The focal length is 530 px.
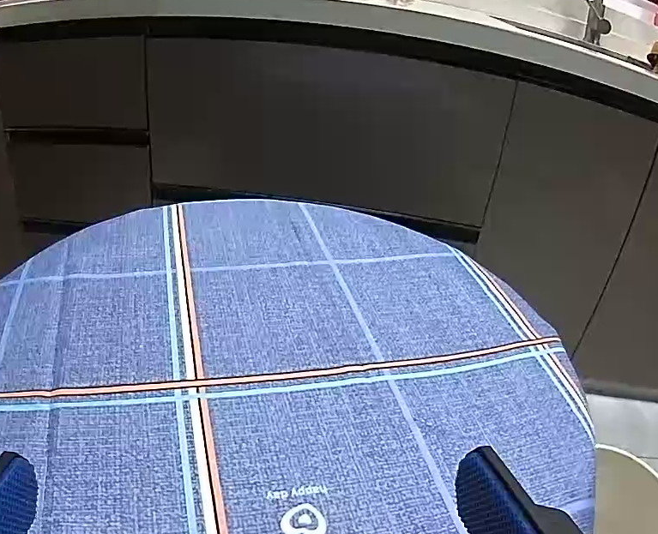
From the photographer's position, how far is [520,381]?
42.7 centimetres

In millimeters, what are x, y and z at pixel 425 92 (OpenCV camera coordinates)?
(179, -315, 903)

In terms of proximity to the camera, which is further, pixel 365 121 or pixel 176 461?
pixel 365 121

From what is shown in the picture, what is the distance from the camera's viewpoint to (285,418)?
1.205 ft

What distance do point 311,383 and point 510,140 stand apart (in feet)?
2.37

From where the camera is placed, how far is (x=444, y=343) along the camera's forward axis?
46.2 cm

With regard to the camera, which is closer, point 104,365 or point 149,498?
point 149,498

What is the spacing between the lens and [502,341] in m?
0.47

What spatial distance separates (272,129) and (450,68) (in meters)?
0.35

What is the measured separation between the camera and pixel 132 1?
841 mm

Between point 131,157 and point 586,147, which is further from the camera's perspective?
point 131,157

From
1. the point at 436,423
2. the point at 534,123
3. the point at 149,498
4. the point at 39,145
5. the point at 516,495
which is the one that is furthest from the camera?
the point at 39,145

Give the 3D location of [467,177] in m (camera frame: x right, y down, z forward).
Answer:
(0.270, -0.173, 0.983)

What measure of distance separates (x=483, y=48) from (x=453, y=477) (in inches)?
29.80

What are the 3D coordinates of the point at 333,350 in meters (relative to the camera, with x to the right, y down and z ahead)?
(0.004, 0.069, 0.437)

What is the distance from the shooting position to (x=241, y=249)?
553 mm

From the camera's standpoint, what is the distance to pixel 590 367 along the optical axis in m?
1.21

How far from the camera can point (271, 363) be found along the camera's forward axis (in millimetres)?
414

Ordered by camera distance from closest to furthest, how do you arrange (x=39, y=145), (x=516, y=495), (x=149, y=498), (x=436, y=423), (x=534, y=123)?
(x=516, y=495), (x=149, y=498), (x=436, y=423), (x=534, y=123), (x=39, y=145)

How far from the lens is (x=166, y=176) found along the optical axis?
103.7cm

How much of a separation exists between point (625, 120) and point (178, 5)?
85.9cm

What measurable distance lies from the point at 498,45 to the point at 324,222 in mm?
508

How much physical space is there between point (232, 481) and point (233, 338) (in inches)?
5.63
